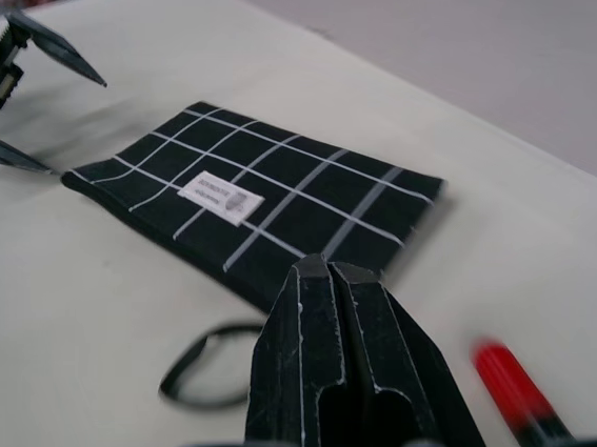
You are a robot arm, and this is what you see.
Query: Say the depth of the spot at pixel (59,128). Reply in plain English.
Result: From the viewpoint of this photo, the spot at pixel (59,128) is 35 cm away.
Query: Which one is more distant from the lens: the spot at pixel (317,358) or the spot at pixel (48,47)? Reply in plain English.
Result: Comparing how far the spot at pixel (317,358) and the spot at pixel (48,47) are from the camera, the farther is the spot at pixel (48,47).
Query: Is the spot at pixel (345,270) nearer the camera than the spot at pixel (155,163), or is it the reverse? Reply in plain English.
Result: Out of the spot at pixel (345,270) and the spot at pixel (155,163), closest to the camera is the spot at pixel (345,270).
